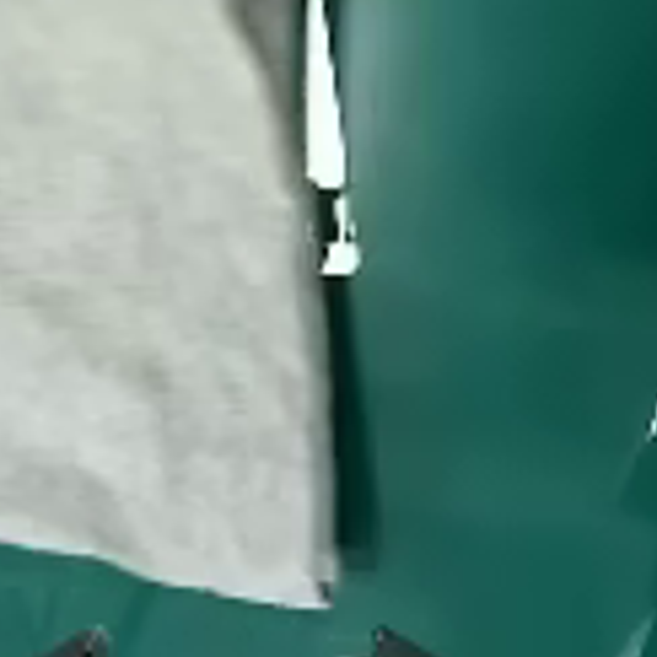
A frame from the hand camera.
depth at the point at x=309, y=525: 0.241 m.
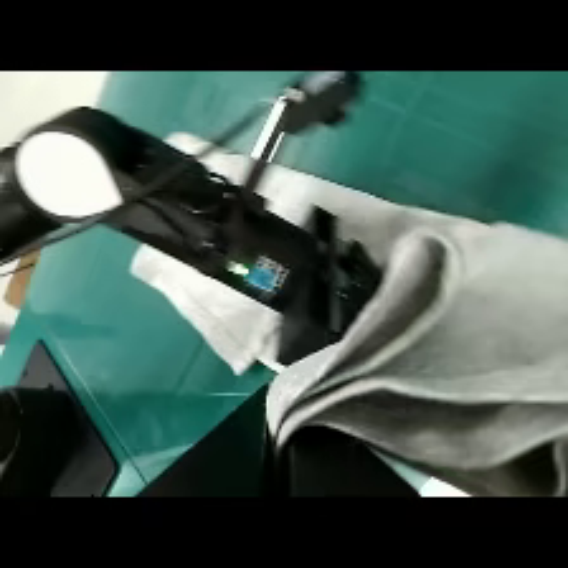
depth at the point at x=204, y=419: 0.554 m.
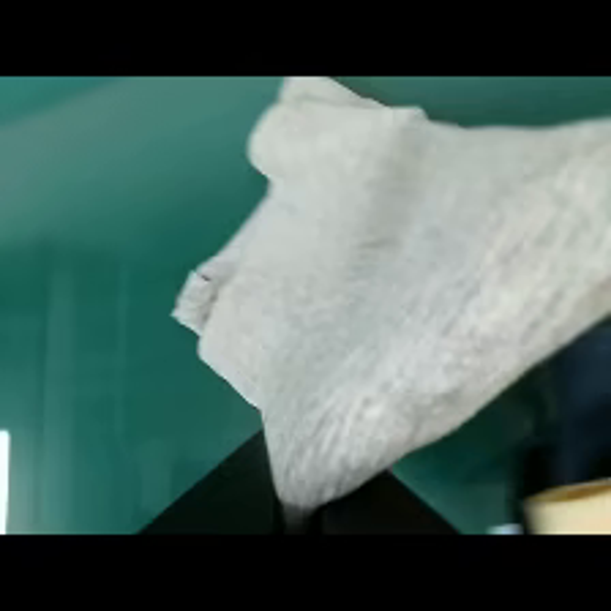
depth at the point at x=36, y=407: 0.442 m.
